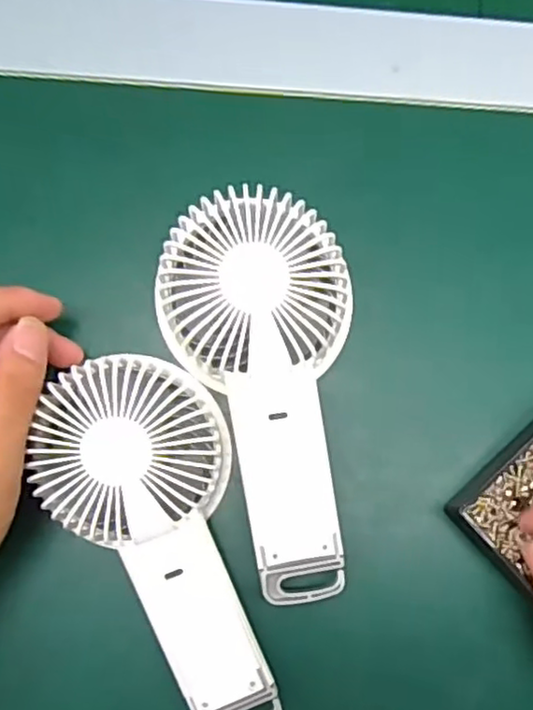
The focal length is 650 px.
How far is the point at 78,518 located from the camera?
27.3 cm

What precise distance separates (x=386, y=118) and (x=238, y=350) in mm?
141

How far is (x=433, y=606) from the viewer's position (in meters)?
0.299

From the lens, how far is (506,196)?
34.9cm

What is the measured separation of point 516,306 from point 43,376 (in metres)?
0.232

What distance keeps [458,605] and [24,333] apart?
233 mm

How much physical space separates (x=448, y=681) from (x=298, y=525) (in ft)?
0.373

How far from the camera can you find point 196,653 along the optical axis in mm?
269

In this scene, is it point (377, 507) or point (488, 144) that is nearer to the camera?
point (377, 507)

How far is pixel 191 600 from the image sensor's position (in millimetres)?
273

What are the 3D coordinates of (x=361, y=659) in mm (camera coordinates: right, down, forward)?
(47, 152, 296)

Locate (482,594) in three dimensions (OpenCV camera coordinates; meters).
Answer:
(0.108, 0.120, 0.300)

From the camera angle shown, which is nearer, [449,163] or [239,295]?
[239,295]

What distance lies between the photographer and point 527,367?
336mm

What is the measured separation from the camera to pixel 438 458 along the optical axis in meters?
0.320

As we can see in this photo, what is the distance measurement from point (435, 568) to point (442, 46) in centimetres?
25.4

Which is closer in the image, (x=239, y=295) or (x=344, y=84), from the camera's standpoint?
(x=239, y=295)

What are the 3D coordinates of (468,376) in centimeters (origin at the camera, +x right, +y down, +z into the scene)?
(10.5, 1.3, 33.5)

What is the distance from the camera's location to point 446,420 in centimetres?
32.7

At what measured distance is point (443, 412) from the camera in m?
0.329

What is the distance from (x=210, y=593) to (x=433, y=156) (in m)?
0.236
